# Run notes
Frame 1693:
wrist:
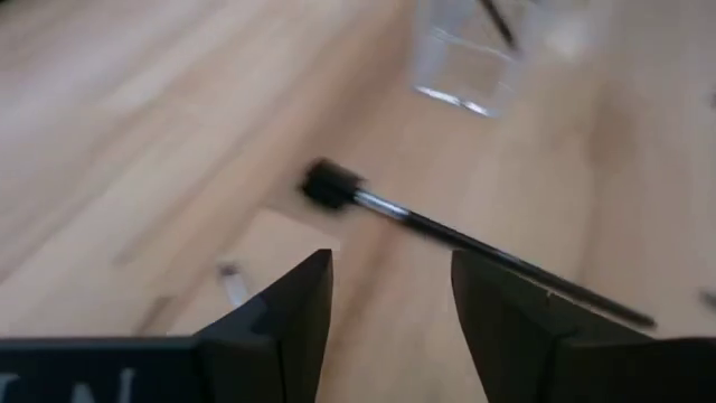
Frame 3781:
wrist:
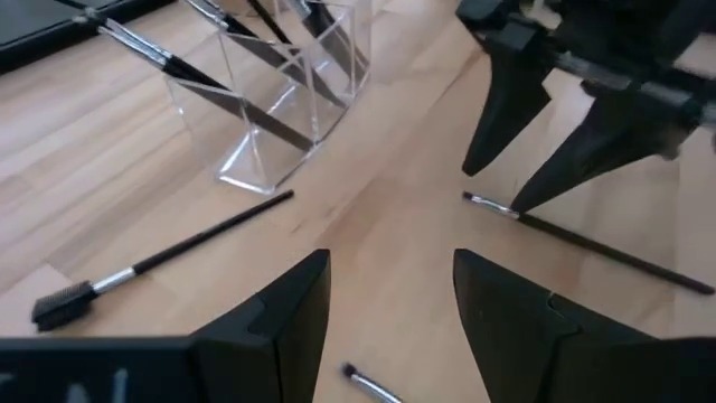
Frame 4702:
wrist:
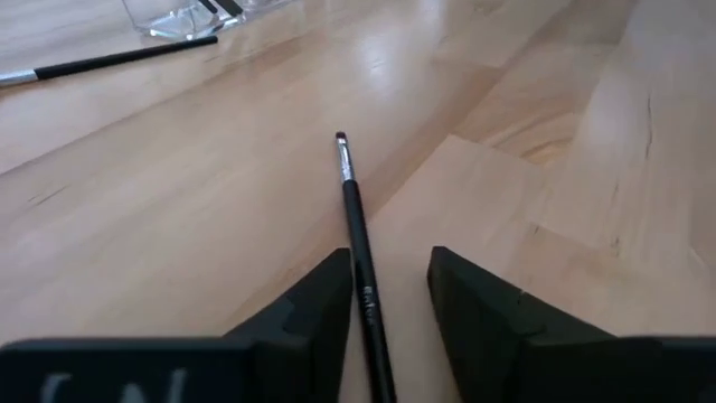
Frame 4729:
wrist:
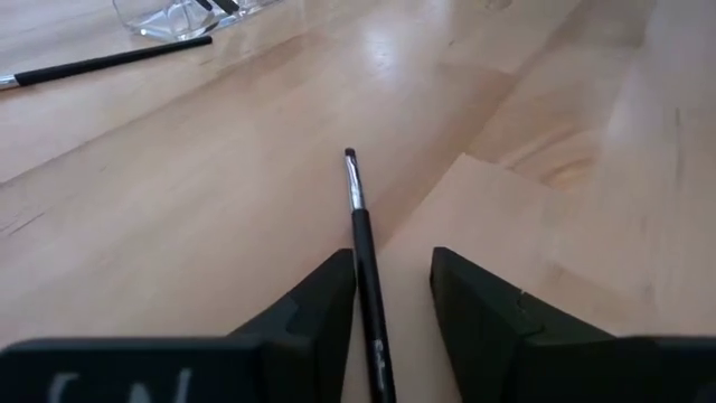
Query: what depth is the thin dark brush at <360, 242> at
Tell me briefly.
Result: I'd estimate 0.113 metres.
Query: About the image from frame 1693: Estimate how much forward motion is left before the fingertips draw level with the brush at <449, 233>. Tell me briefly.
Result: I'd say 0.048 metres.
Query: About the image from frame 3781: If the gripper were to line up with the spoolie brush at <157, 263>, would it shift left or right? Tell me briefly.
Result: Looks like left.
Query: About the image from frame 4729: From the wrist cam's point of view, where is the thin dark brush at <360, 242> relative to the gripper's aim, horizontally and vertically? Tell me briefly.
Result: Shift it 0.010 metres to the left and 0.006 metres up.
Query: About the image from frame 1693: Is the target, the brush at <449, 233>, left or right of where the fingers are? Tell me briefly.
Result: Going by the photo, right.
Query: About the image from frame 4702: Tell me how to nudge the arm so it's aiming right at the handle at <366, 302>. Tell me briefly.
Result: It needs 0.009 metres to the left and 0.005 metres down.
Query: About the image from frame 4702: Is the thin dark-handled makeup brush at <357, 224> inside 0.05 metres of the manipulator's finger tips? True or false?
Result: true
